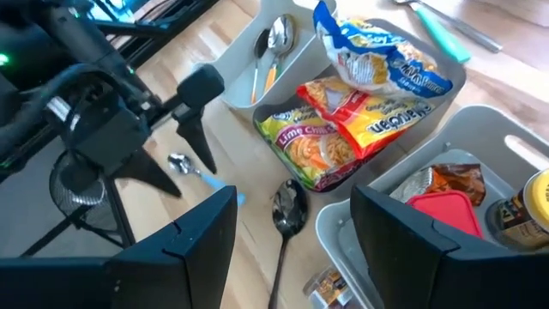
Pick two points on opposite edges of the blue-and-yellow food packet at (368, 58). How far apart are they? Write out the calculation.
Physical span ≈ 14.4 cm
Endpoints: (316, 34), (446, 93)
Span in the image = √((446 - 316)² + (93 - 34)²) = 143 px
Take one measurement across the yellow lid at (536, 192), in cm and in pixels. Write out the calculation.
Physical span ≈ 3.2 cm
Endpoints: (536, 174), (536, 222)
Span in the image = 222 - 174 = 48 px
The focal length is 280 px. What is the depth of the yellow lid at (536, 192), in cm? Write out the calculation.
Distance from the camera = focal length · physical span / span in the image = 280 · 3.2 / 48 = 18.7 cm
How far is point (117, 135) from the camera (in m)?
0.21
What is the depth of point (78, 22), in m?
0.23
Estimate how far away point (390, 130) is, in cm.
27.1
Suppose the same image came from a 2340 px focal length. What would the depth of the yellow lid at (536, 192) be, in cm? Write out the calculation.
Distance from the camera = focal length · physical span / span in the image = 2340 · 3.2 / 48 = 156.0 cm
